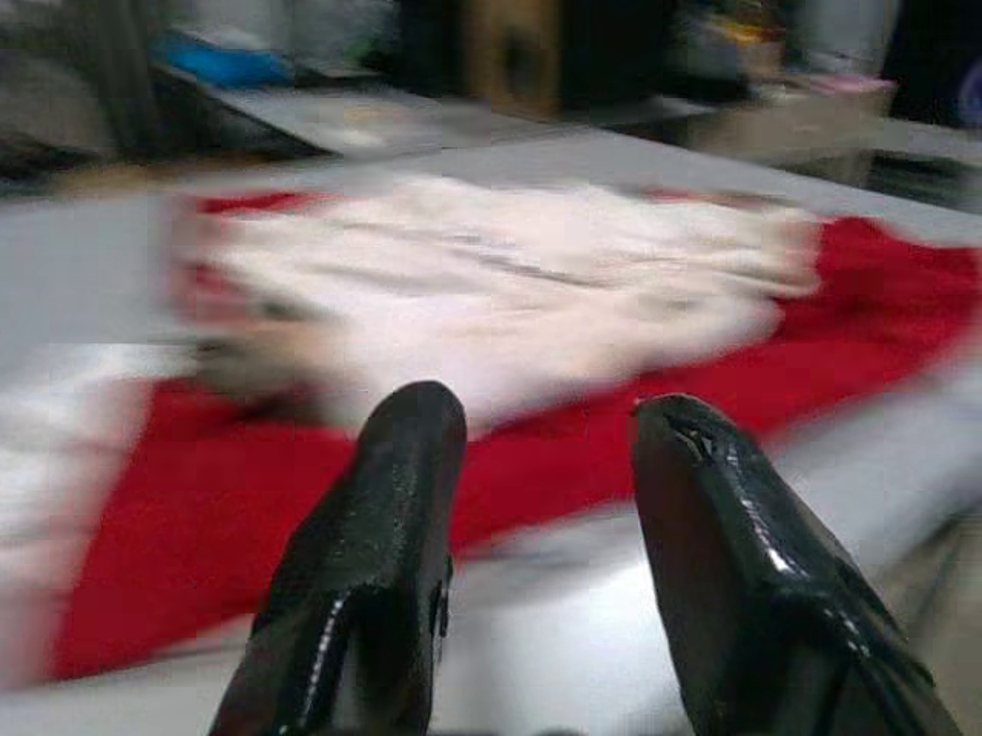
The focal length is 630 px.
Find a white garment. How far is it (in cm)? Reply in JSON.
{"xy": [523, 298], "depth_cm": 35.3}
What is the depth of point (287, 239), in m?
0.412
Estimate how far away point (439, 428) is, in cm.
8.1
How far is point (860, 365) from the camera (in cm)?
30.7
